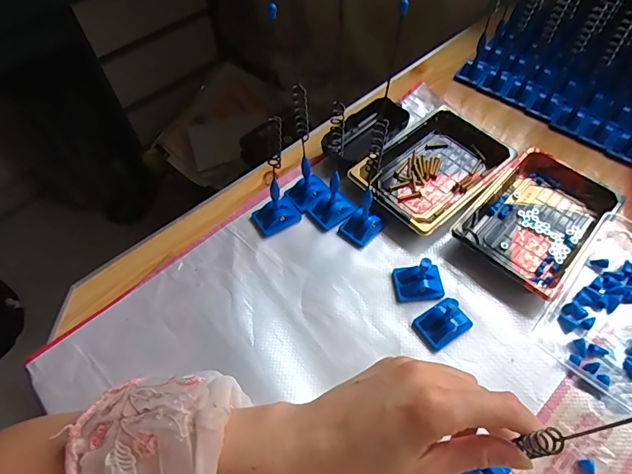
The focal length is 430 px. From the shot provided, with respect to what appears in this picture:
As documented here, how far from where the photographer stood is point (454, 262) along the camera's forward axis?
42.5 centimetres

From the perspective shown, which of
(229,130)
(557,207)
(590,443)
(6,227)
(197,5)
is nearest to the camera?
(590,443)

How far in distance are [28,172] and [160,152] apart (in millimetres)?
516

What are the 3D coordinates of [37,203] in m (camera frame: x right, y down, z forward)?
(-0.894, -0.109, 1.403)

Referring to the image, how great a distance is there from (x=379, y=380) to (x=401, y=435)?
0.04m

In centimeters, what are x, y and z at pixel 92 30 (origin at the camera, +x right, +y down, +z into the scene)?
(-46.5, -43.0, 90.7)

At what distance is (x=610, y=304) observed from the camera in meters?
0.39

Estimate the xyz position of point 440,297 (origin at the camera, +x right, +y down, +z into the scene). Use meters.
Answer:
(0.116, 0.056, 0.398)

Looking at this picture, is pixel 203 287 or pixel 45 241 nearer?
pixel 203 287

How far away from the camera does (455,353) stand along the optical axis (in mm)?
373

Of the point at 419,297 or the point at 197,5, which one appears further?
the point at 197,5

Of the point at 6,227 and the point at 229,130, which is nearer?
the point at 229,130

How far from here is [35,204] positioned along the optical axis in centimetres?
140.1

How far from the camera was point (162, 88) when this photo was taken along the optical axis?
1103 mm

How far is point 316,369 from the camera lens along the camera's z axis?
369mm

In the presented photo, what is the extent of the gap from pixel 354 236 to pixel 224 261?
132 millimetres

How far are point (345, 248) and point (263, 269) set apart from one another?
3.34 inches

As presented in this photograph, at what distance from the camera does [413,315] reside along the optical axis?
394mm

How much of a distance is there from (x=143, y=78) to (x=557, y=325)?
1.04 m

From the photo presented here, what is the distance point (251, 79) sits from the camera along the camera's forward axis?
1.17m

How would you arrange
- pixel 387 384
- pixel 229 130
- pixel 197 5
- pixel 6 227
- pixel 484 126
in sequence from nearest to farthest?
pixel 387 384 → pixel 484 126 → pixel 197 5 → pixel 229 130 → pixel 6 227

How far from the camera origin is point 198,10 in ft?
3.45

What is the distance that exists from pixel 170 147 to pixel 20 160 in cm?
52.0
